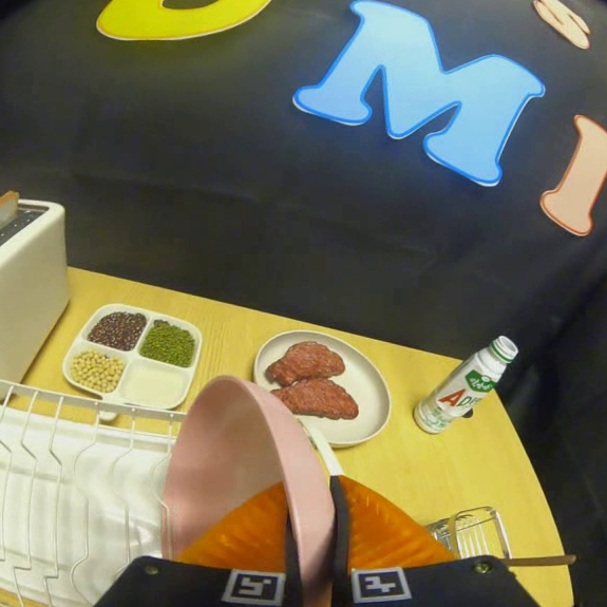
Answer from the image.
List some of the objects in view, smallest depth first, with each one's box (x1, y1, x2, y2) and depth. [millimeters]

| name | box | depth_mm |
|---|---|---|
| white divided plate | [62, 303, 203, 410] | 366 |
| white green bottle | [414, 336, 517, 434] | 428 |
| raw meat piece | [271, 378, 359, 419] | 457 |
| raw meat piece | [266, 341, 345, 386] | 498 |
| white divided plate | [252, 330, 391, 447] | 533 |

